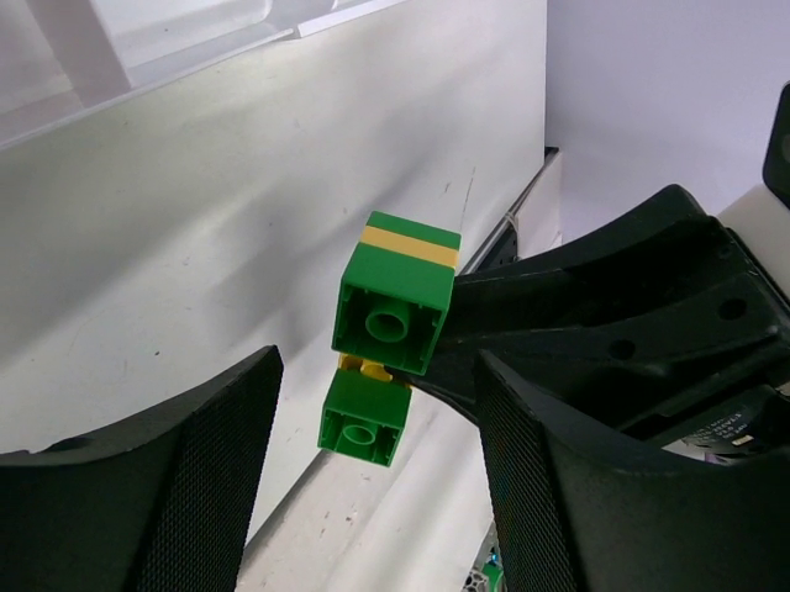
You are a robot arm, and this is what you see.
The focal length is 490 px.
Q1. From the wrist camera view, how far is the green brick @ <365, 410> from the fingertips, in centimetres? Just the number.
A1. 3.5

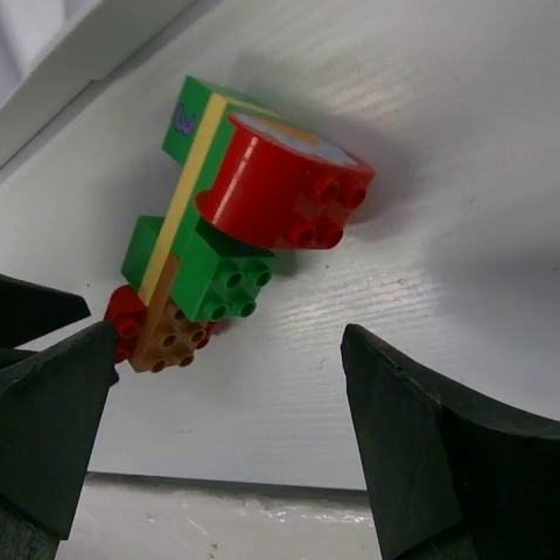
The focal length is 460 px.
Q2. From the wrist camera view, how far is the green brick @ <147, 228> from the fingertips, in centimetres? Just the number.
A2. 7.8

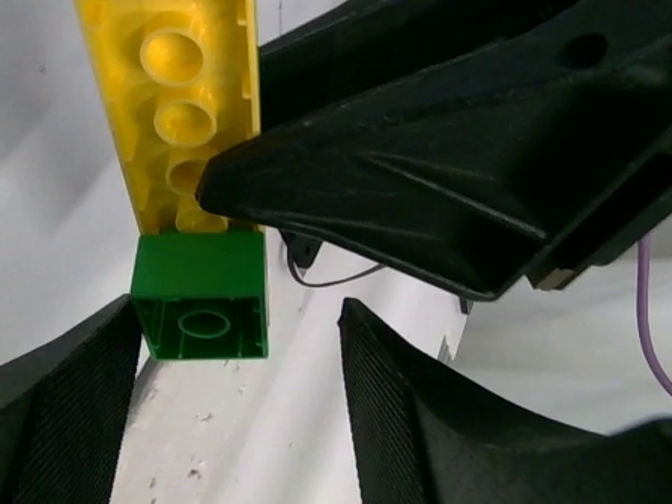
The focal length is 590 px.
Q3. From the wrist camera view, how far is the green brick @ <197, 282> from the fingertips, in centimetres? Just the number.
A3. 2.1

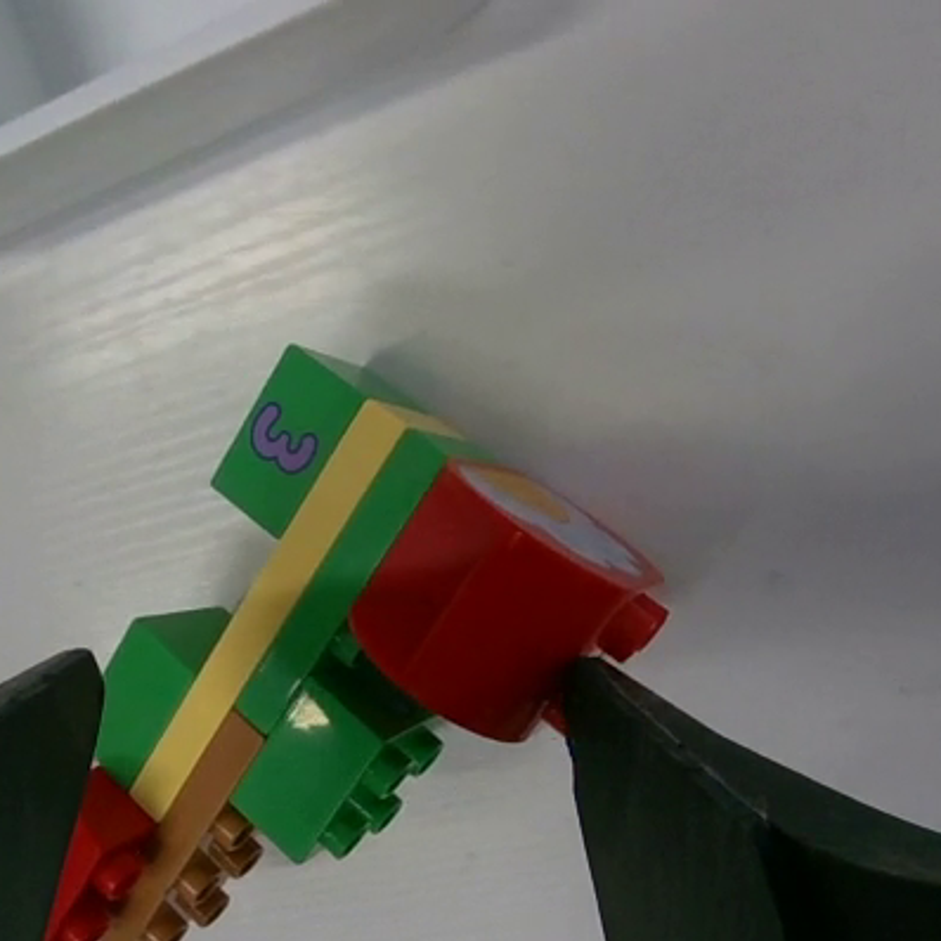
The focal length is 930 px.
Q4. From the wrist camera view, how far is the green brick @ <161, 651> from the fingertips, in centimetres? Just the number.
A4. 4.2

